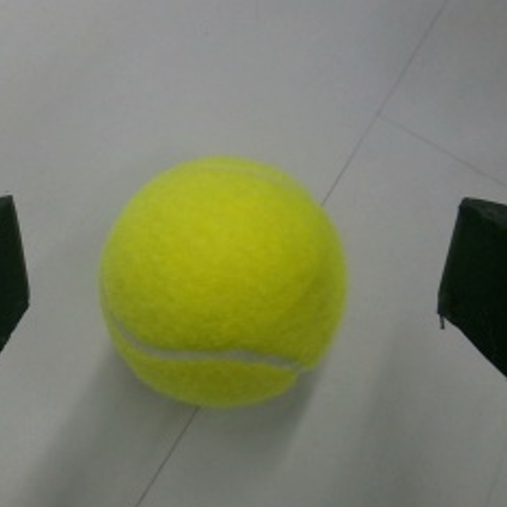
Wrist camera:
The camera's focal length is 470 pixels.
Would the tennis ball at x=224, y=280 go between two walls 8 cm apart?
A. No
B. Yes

B

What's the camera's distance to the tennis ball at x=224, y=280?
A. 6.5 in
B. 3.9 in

B

